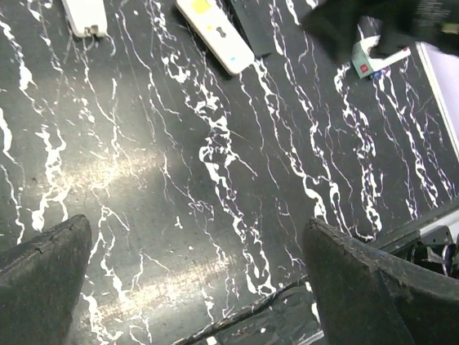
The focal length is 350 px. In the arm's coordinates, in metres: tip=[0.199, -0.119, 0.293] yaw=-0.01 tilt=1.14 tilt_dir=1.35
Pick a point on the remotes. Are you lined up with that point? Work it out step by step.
Remotes: at (216, 29)
Where the gripper would land if lowered straight down: (96, 244)
Error right in the picture ≈ 0.137 m
Error up in the picture ≈ 0.290 m
Picture right, in the arm's axes = (cos(yaw), sin(yaw)) = (cos(-0.01), sin(-0.01)) = (1.000, -0.010)
Picture up, in the arm's axes = (-sin(yaw), cos(yaw)) = (0.010, 1.000)
Move = error right × picture right + error up × picture up = 0.137 × (1.000, -0.010) + 0.290 × (0.010, 1.000) = (0.140, 0.289) m
Goal = tip + move = (0.199, -0.119) + (0.140, 0.289) = (0.339, 0.170) m
Distance to move = √(0.140² + 0.289²) = 0.321 m
Lined up (within 0.02 m)? 0.321 ≥ 0.02, so no
